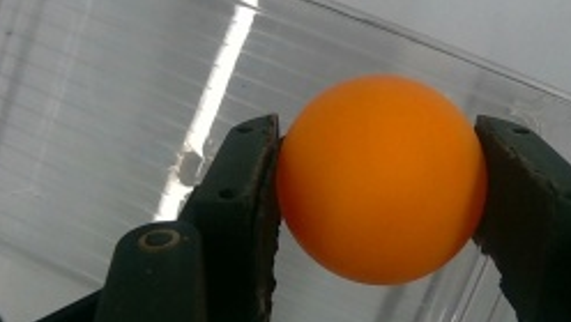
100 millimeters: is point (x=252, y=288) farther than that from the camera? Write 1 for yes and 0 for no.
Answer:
0
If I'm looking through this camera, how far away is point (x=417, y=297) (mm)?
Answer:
About 220 millimeters.
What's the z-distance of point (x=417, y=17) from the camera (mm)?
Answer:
About 203 millimeters.
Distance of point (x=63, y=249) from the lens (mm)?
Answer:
About 260 millimeters.
